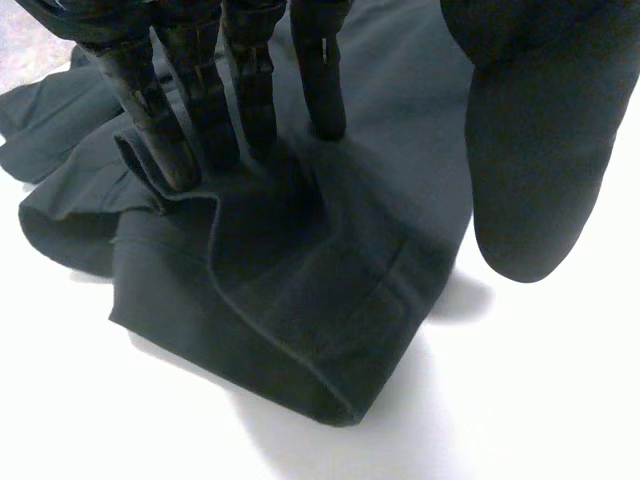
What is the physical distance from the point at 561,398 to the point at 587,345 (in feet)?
0.11

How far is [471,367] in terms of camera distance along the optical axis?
8.19 inches

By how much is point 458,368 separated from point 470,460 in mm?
44

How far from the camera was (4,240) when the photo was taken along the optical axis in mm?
300

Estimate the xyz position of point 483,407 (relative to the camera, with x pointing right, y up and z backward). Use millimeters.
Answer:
(82, -83, -197)

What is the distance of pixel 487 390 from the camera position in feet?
0.66

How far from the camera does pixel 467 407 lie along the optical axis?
198 millimetres

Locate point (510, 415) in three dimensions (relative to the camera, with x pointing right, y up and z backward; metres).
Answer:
(0.094, -0.086, -0.193)

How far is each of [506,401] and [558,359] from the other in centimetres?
3.7

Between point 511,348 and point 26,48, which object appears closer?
point 511,348

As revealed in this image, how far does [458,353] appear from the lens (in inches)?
8.39

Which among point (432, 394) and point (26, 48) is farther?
point (26, 48)

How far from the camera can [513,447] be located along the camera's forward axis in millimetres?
185

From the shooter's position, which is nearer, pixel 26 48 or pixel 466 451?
pixel 466 451

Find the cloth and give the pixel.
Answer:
(301, 301)

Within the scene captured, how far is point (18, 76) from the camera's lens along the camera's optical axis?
595 mm

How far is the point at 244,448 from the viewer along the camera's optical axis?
0.20m

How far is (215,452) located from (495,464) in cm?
13.8
